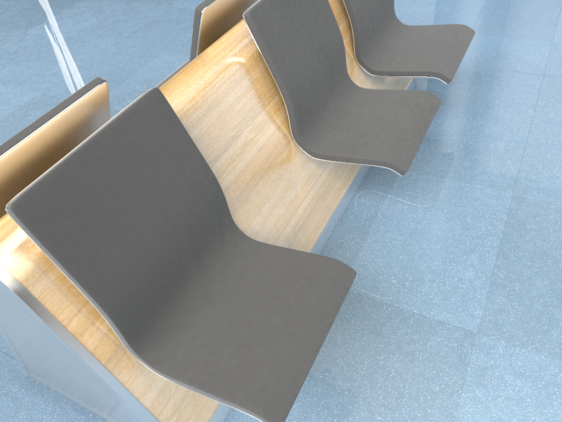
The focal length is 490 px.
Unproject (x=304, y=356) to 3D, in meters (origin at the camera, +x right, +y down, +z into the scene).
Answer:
(0.06, 0.36, 1.21)

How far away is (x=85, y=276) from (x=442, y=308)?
1.21 metres

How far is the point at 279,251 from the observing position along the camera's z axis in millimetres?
1479

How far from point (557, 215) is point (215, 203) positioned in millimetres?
1424

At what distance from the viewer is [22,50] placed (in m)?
3.84

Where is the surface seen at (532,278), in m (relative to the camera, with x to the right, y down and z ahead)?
(0.91, 0.24, 1.77)

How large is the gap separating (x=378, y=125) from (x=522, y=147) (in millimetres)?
875

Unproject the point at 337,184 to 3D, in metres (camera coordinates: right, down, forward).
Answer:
(0.24, -0.11, 2.09)

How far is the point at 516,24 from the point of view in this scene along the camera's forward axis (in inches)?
126

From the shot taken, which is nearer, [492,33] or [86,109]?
[86,109]

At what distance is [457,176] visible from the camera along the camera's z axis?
221 cm

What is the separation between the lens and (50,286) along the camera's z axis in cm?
109

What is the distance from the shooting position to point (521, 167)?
2.20m

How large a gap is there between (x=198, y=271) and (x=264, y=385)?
397 mm

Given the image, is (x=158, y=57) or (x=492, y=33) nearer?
(x=492, y=33)

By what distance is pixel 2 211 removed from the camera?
1.23 m

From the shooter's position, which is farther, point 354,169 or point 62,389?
point 354,169

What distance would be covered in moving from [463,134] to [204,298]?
1.65 metres

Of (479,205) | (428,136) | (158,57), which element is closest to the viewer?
(479,205)

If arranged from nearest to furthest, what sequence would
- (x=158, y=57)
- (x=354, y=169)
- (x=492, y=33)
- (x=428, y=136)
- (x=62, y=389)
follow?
(x=62, y=389), (x=354, y=169), (x=428, y=136), (x=492, y=33), (x=158, y=57)

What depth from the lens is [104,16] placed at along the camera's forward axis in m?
4.16

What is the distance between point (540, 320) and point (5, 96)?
11.1 ft

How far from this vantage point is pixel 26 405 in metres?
1.63
